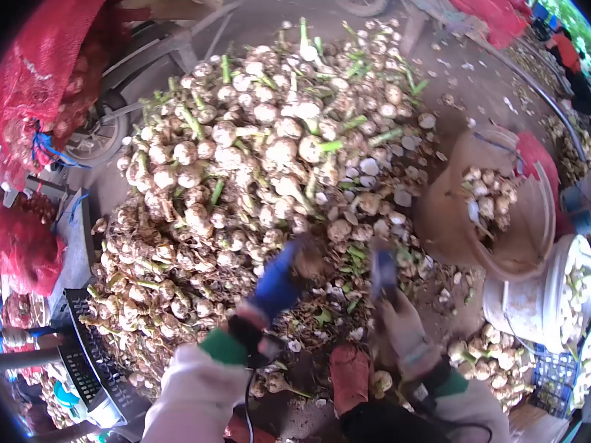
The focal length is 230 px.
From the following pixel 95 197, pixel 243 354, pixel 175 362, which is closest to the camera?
pixel 175 362

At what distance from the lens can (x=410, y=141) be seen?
1.966ft

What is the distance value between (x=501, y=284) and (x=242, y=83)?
32.66 inches

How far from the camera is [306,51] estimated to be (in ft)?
1.733

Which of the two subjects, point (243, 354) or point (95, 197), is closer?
point (243, 354)

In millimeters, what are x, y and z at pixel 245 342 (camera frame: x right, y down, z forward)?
(-79, 185, 310)

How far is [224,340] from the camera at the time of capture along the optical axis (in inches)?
11.67

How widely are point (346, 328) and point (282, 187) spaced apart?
0.361m

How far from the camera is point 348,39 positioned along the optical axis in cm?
66.0

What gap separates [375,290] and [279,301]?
18.3 cm

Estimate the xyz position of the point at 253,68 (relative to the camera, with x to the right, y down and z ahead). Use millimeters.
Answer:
(-114, -399, 492)

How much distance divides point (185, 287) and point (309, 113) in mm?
513

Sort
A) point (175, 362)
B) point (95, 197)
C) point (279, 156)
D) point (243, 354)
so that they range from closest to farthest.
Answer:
1. point (175, 362)
2. point (243, 354)
3. point (279, 156)
4. point (95, 197)

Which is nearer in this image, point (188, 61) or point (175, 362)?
point (175, 362)

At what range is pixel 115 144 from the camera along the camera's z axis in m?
0.678

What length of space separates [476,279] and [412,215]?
0.273 metres

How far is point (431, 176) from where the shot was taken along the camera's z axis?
559 millimetres

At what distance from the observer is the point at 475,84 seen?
644 mm

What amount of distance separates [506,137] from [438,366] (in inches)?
17.58

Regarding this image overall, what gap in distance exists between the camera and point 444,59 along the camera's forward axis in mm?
687

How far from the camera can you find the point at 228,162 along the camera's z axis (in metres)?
0.440

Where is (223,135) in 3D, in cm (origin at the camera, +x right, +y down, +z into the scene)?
(-14.4, -17.0, 41.3)

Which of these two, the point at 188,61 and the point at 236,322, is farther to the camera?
the point at 188,61
